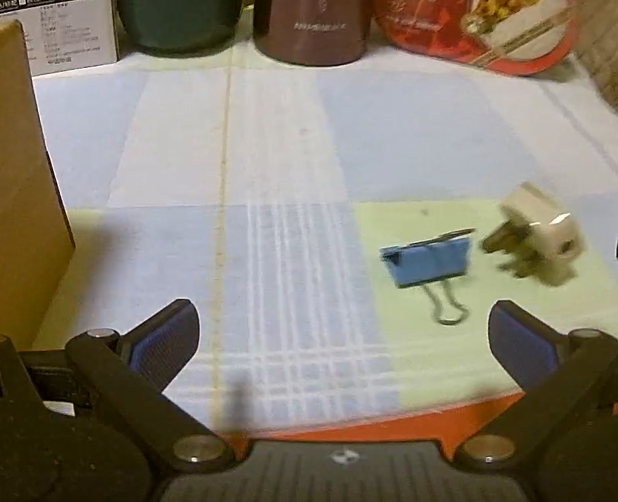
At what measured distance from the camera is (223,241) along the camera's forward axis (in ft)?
0.867

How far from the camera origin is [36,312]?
0.211 meters

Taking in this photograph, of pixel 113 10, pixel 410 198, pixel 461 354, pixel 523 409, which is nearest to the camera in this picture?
pixel 523 409

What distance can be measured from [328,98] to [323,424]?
0.263 metres

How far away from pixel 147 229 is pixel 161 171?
2.04 inches

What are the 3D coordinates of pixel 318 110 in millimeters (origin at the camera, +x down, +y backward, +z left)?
(-106, -363, -7)

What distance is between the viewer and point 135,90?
36.8cm

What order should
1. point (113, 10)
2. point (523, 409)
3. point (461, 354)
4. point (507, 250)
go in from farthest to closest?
1. point (113, 10)
2. point (507, 250)
3. point (461, 354)
4. point (523, 409)

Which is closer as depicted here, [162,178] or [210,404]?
[210,404]

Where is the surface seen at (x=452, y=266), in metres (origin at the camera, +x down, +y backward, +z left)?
(0.009, -0.248, -0.074)

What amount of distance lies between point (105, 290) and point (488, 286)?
0.197 meters

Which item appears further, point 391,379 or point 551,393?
point 391,379

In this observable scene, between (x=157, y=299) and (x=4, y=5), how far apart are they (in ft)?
0.988

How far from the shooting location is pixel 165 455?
0.210 ft

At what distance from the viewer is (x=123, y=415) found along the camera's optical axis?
0.237 feet

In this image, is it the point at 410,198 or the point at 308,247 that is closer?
the point at 308,247

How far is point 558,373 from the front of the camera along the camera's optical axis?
3.12 inches

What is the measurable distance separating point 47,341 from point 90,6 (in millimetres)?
292

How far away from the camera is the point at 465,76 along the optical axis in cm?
41.9

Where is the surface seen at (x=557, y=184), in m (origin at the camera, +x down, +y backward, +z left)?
(-0.043, -0.316, -0.175)

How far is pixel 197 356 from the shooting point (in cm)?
21.5

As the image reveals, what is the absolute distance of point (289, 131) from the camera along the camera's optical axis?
13.41 inches

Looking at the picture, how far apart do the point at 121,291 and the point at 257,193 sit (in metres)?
0.101
